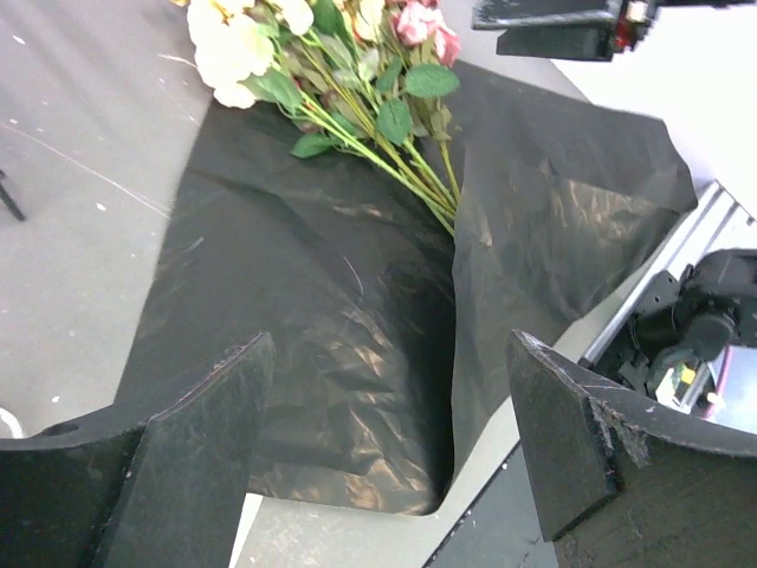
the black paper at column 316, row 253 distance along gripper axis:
22.0 centimetres.
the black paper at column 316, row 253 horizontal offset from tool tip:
Left 6.7 centimetres.
